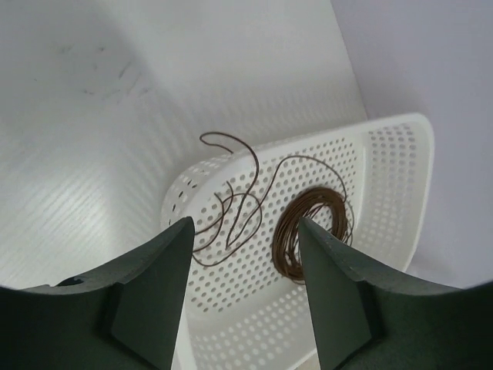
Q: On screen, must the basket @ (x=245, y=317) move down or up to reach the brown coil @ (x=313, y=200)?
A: up
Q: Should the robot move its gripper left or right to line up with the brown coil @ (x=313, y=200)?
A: right
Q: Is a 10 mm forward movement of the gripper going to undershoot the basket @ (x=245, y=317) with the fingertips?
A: yes
